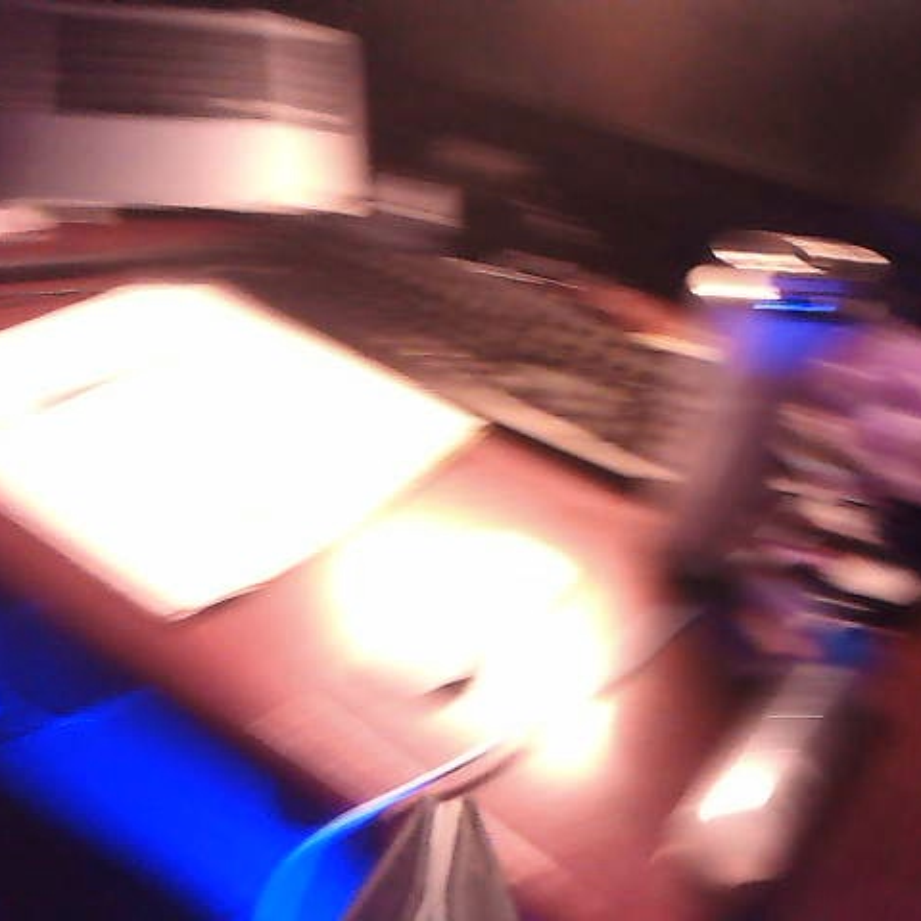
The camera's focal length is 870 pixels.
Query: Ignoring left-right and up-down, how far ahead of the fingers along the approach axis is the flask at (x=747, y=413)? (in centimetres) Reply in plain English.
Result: About 35.1 cm.
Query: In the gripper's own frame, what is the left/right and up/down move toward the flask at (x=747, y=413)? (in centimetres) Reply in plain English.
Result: To center the flask at (x=747, y=413) on the tool axis, the gripper moves 11.9 cm to the right and 12.1 cm down.
